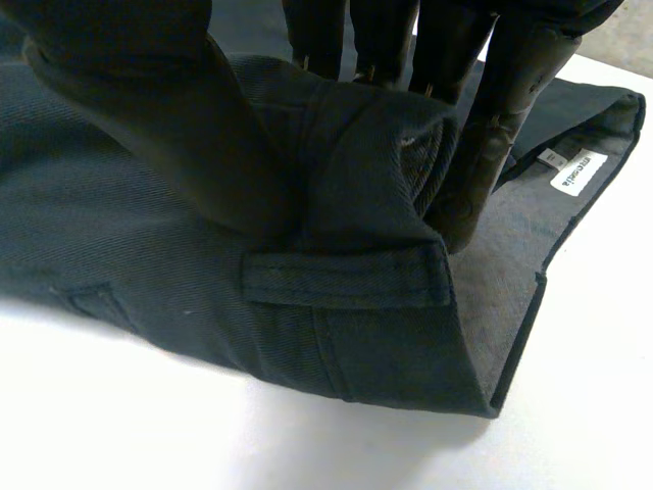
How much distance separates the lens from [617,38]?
54.9 cm

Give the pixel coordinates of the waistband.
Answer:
(357, 184)

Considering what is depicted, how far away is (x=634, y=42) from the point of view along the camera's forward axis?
1.773ft

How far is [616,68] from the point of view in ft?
1.817

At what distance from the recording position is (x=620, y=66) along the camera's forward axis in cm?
55.9
